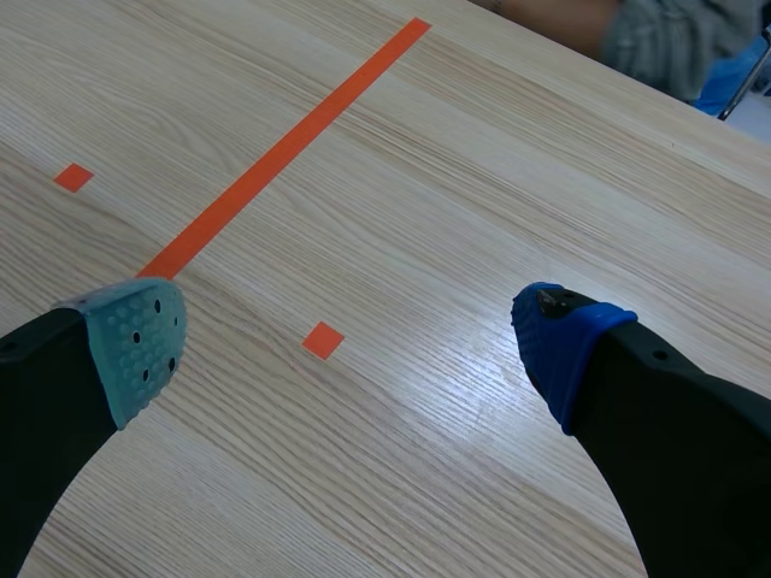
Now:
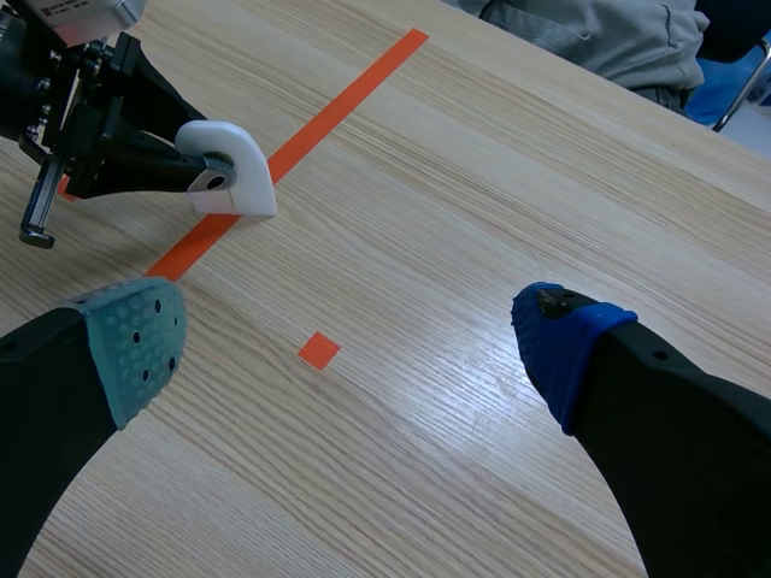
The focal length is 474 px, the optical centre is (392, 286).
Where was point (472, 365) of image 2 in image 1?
[477, 354]
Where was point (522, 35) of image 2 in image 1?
[526, 24]
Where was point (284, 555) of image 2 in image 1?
[290, 543]
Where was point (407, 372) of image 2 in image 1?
[412, 362]
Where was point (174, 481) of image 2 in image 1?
[179, 470]
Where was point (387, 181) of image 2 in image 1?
[390, 171]
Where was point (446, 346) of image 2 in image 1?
[450, 335]
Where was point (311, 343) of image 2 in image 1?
[315, 333]
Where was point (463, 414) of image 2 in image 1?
[467, 403]
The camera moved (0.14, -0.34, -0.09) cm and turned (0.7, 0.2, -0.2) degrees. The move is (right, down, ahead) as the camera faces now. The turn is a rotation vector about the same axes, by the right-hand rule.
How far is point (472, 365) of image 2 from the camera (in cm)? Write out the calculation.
In image 1: (477, 354)
Lens distortion: small
With the camera's turn undone = (477, 354) rotated by (-0.7, -0.2, 0.2) degrees = (475, 360)
Disparity in y = 360 - 365 = -5 px, too small to triangulate
Estimated depth ≈ 31.3 cm
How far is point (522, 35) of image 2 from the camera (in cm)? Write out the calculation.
In image 1: (526, 24)
Lens distortion: small
With the camera's turn undone = (526, 24) rotated by (-0.7, -0.2, 0.2) degrees = (524, 32)
Disparity in y = 32 - 35 = -3 px, too small to triangulate
Estimated depth ≈ 52.3 cm
